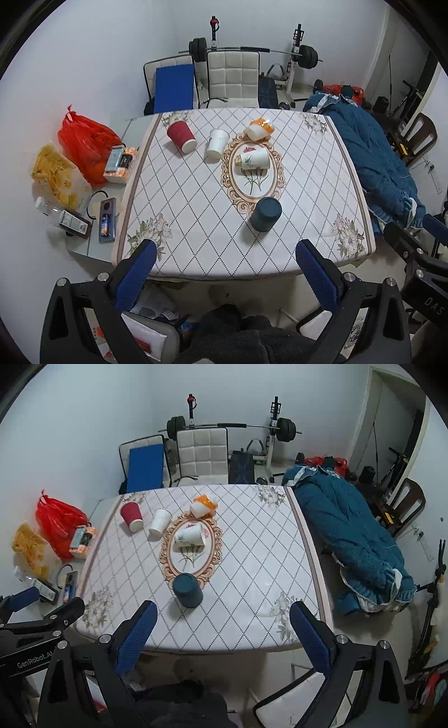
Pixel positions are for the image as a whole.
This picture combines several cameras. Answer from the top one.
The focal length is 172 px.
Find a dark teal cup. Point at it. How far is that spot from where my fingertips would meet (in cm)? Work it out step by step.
Where the fingertips would meet: pixel (224, 234), depth ≈ 13.1 cm
Dark teal cup: pixel (265, 214), depth ≈ 38.8 cm
Ahead = object depth - fingertip depth = 38.8 - 13.1 = 25.7 cm
Right of the fingertips ≈ 9.4 cm
Down from the fingertips ≈ 2.2 cm
Distance = √(ahead² + right² + down²) = √(25.7² + 9.4² + 2.2²) = 27.5 cm
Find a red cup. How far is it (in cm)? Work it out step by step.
Pixel: (181, 136)
Opposite edges: (173, 142), (191, 131)
Size in the image = √((191 - 173)² + (142 - 131)²) = 21 px
Physical size ≈ 7.5 cm
Distance = focal length · physical size / size in the image = 172 · 7.5 / 21 = 61.4 cm
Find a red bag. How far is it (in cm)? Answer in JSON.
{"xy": [84, 143], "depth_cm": 45.9}
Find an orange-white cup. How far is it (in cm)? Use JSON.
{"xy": [260, 129], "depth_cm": 58.2}
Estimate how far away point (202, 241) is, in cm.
46.3
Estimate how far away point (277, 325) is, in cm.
85.4
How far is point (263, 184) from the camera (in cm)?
54.3
